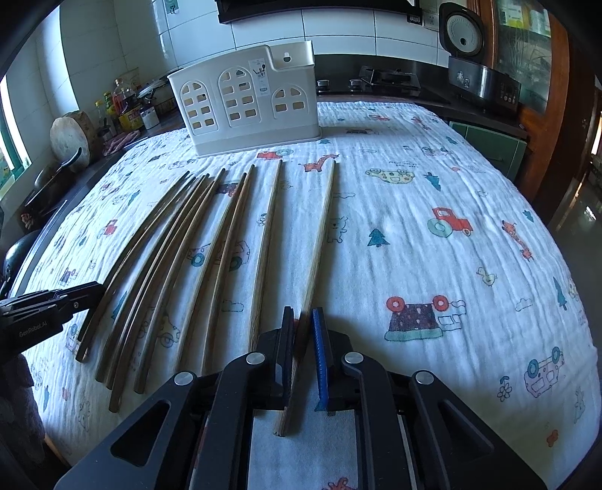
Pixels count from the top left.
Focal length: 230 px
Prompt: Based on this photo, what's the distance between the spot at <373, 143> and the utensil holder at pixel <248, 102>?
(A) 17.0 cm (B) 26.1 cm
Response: A

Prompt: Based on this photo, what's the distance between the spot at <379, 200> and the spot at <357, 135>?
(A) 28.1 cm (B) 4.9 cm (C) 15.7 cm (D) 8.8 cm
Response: C

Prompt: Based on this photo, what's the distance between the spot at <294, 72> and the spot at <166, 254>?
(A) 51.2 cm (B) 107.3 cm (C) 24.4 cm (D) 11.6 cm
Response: C

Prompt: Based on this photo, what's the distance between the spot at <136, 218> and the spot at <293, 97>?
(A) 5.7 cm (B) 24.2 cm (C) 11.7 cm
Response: B

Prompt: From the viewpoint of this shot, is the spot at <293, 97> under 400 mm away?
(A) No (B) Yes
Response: B

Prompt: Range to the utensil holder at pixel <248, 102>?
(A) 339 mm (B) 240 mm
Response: B

